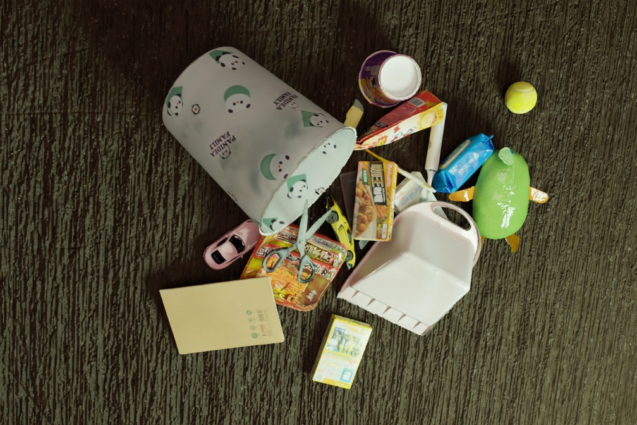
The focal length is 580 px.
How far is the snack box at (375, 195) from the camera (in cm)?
112.7
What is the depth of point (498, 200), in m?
1.168
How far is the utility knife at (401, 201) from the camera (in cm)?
117.5
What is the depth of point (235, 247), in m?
1.092
